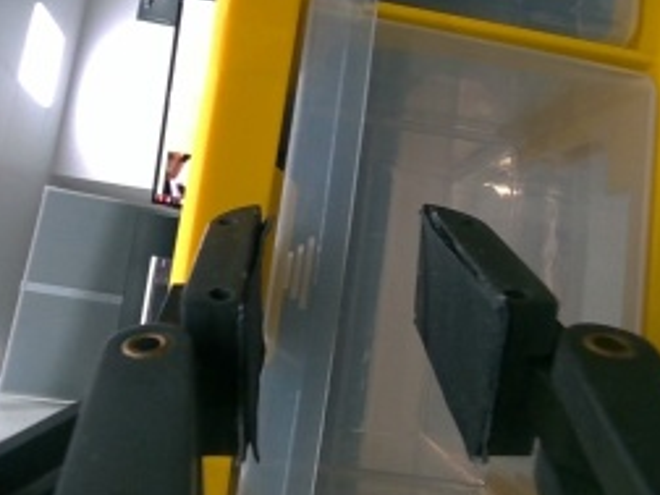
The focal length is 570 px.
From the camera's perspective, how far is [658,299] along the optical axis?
0.421 ft

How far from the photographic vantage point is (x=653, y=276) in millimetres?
129

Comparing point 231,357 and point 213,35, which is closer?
point 231,357

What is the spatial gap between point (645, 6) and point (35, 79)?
3.748 meters

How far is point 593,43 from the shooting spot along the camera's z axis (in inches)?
5.23

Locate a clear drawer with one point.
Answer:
(402,195)

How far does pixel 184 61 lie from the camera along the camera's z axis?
5.050 ft

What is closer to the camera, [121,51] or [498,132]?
[498,132]

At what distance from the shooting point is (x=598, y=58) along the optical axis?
13.3cm

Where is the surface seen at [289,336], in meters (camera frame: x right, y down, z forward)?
(-0.007, 0.015, 0.098)

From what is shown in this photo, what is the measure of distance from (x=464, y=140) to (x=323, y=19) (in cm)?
3.8

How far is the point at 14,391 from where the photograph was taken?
1.774 meters

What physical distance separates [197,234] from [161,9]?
396.0 centimetres

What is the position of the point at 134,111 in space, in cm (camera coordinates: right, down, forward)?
(-127.0, -88.6, 357.1)

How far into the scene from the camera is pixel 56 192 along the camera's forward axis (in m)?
1.785

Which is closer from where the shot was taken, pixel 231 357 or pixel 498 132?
pixel 231 357

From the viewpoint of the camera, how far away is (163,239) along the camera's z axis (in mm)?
1630

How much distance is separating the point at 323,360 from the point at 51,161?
3876 millimetres
